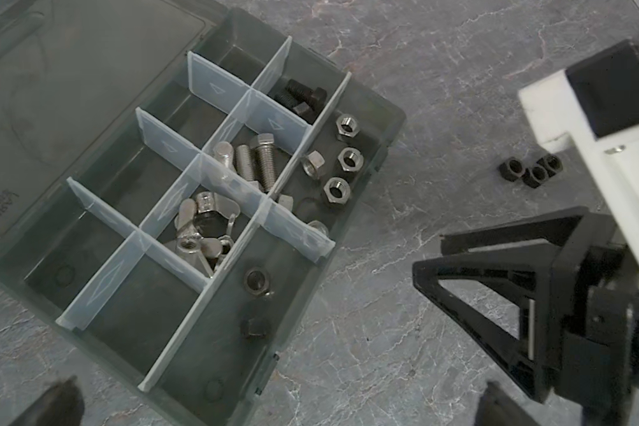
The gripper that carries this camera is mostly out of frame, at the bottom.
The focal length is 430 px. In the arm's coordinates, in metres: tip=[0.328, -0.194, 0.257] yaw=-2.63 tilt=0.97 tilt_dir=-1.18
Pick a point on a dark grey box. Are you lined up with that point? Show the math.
Dark grey box: pixel (235, 419)
Spot straight below the gripper: (212, 409)
Error right in the picture ~ 0.014 m
Error up in the picture ~ -0.006 m
Picture right, in the arm's axes = (cos(yaw), sin(yaw)) = (cos(-2.63), sin(-2.63)) = (-0.872, -0.490)
Picture up, in the arm's axes = (-sin(yaw), cos(yaw)) = (0.490, -0.872)
Move = error right * picture right + error up * picture up = 0.014 * (-0.872, -0.490) + (-0.006) * (0.490, -0.872) = (-0.015, -0.002) m
New position = tip + move = (0.328, -0.194) + (-0.015, -0.002) = (0.313, -0.196) m
Distance to move = sqrt((-0.015)**2 + (-0.002)**2) = 0.015 m
Lined up (within 0.02 m)? 0.015 < 0.02, so yes
